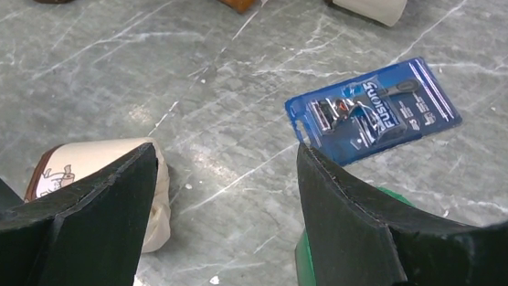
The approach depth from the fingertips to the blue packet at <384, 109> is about 18.9 cm.
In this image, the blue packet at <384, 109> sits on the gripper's right.
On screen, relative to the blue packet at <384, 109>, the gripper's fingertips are lower.
